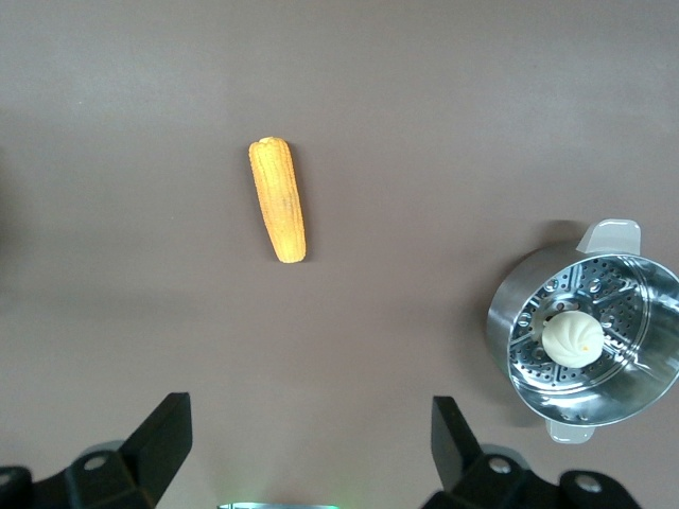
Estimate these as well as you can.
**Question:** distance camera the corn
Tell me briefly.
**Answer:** Depth: 0.479 metres.

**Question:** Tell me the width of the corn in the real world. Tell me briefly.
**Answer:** 0.046 metres wide.

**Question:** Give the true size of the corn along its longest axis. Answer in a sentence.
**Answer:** I'd guess 0.153 metres.

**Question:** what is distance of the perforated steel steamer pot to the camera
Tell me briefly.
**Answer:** Looks like 0.562 metres.

